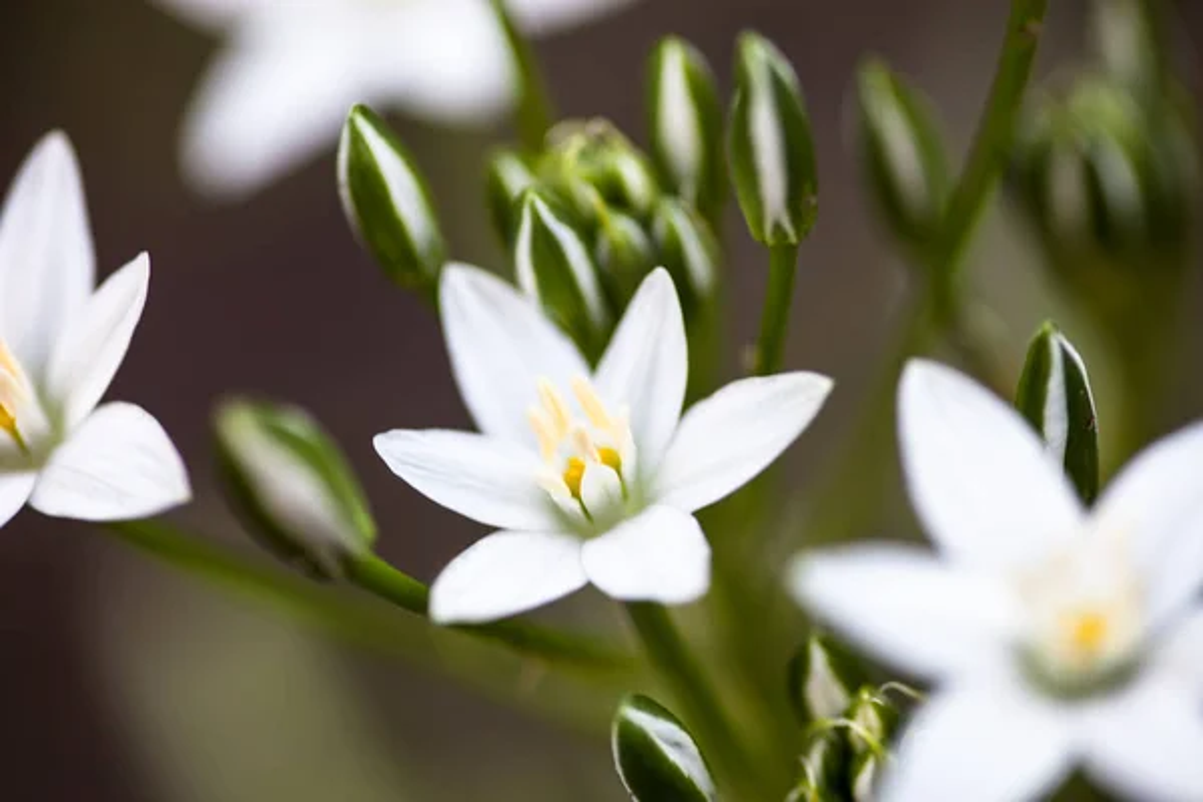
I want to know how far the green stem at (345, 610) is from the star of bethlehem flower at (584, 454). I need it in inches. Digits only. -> 1.5
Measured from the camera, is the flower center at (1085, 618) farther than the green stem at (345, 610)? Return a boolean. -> false
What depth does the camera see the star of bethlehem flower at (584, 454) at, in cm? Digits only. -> 17.9
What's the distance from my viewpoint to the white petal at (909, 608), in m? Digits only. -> 0.155
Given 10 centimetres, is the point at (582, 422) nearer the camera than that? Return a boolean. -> false
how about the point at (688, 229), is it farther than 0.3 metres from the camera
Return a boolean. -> false
